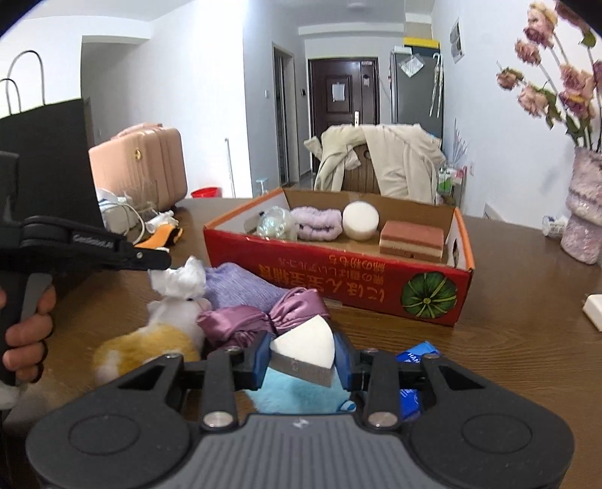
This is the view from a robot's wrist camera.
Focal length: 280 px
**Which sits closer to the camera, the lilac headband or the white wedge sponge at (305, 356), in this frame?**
the white wedge sponge

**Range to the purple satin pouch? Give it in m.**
0.224 m

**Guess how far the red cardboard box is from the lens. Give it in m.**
0.295 m

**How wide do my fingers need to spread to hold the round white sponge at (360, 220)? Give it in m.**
0.060 m

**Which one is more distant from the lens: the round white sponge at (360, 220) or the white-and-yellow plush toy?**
the round white sponge

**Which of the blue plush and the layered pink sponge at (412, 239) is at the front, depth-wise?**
the blue plush

